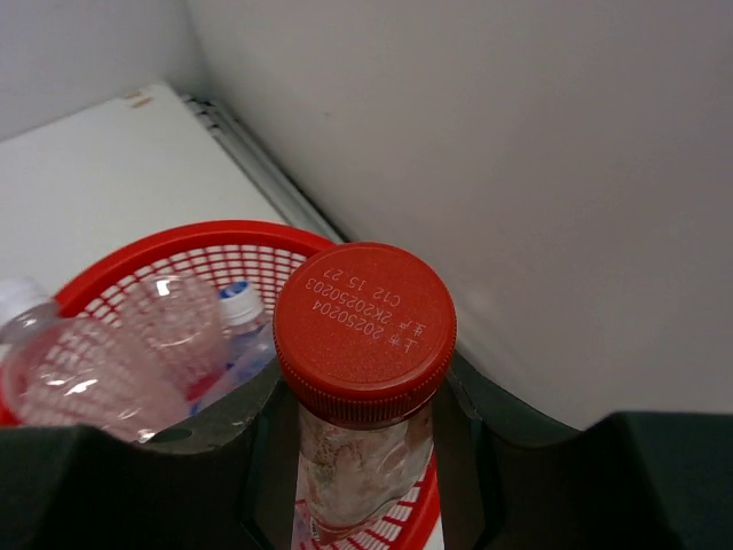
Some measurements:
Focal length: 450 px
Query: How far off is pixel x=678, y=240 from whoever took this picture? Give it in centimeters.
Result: The camera is 24.7 centimeters from pixel x=678, y=240.
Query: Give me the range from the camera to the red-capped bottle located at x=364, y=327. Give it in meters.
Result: I'd estimate 0.094 meters.
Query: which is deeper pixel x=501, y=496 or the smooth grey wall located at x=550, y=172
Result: The smooth grey wall located at x=550, y=172, it's more distant.
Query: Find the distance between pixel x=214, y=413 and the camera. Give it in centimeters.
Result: It's 8.7 centimeters away.
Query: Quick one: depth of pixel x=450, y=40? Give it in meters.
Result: Roughly 0.288 meters.
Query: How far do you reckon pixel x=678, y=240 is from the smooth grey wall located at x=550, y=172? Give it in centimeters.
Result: Roughly 8.3 centimeters.
